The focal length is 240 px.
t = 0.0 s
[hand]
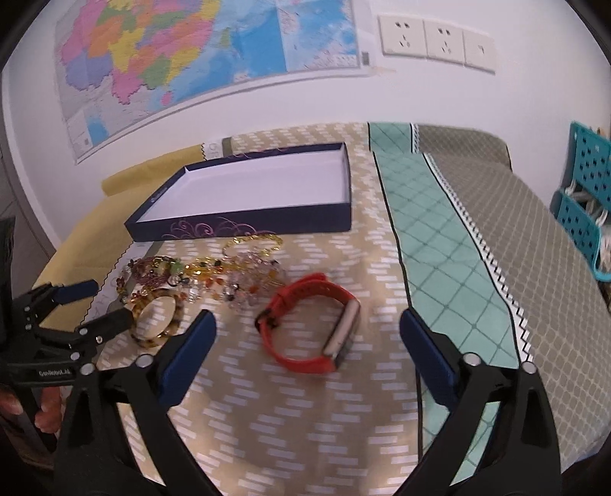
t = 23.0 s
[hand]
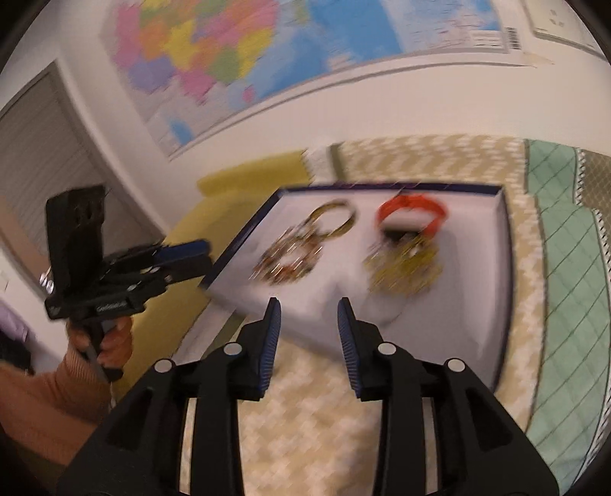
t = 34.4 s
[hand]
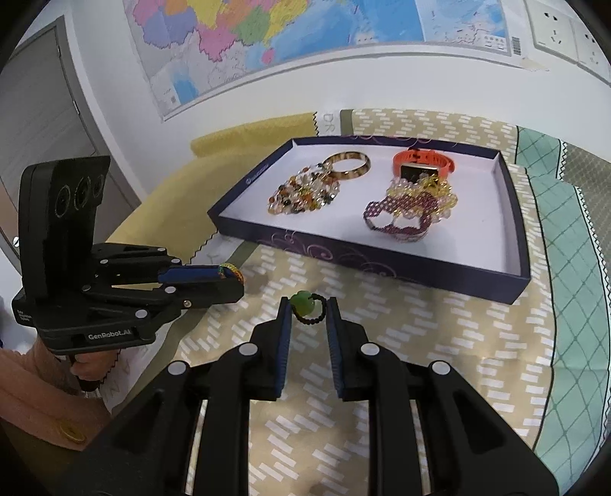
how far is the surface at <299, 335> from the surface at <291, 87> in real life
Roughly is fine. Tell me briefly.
About 17 inches apart.
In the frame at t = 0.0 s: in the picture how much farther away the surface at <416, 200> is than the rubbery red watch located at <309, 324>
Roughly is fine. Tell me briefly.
The surface at <416, 200> sits 4 inches further back.
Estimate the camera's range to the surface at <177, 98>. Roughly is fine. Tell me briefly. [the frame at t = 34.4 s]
20 inches.
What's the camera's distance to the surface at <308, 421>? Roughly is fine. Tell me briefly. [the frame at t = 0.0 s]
4 inches, roughly.
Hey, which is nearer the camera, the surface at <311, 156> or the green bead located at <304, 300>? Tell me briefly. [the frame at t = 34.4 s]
It looks like the green bead located at <304, 300> is nearer.
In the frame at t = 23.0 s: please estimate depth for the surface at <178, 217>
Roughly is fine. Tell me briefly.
44 inches.
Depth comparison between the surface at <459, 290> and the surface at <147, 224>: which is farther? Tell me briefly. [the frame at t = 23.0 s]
Farther: the surface at <147, 224>
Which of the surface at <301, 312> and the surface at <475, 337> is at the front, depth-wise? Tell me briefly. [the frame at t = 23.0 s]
the surface at <475, 337>
